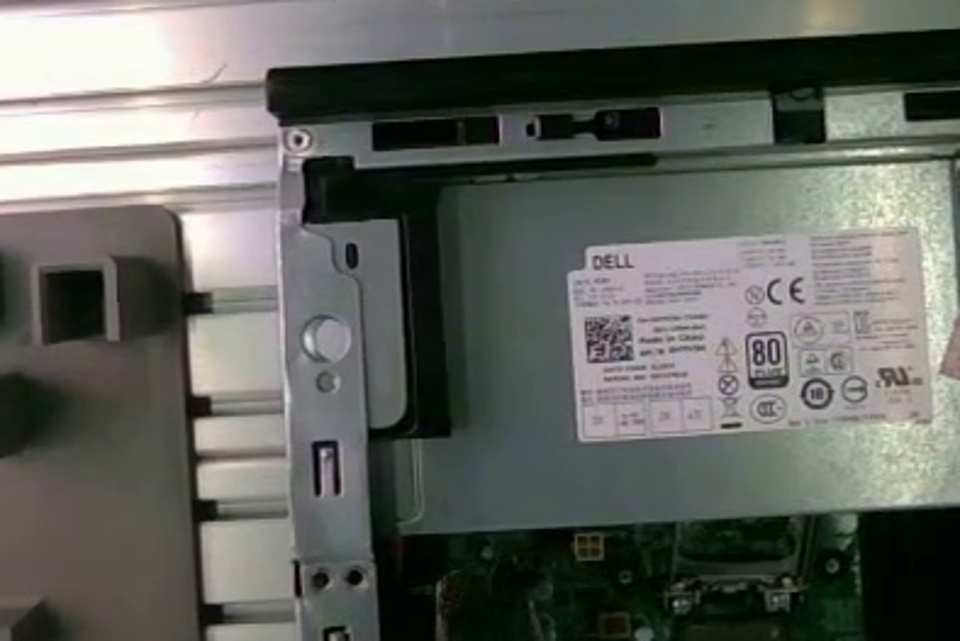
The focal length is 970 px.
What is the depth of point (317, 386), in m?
0.199
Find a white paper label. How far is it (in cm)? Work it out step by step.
Position in the image: (739, 332)
Opposite edges: (574, 346), (924, 323)
Span in pixels = √((924 − 574)² + (346 − 323)²) = 351 px
Real span ≈ 7.6 cm
Distance from the camera = focal length × real span ÷ span in pixels = 970 × 7.6 ÷ 351 = 21.0 cm
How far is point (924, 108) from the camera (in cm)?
20.1
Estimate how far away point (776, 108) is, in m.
0.202
